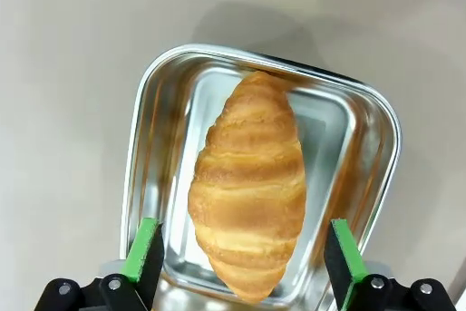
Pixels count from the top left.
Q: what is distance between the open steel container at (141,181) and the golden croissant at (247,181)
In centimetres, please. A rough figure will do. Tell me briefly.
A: About 6cm apart.
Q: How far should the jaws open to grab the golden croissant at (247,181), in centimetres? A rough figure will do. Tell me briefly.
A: About 6cm, judging by the image.
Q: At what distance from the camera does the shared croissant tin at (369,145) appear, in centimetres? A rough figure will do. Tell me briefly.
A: Approximately 17cm.
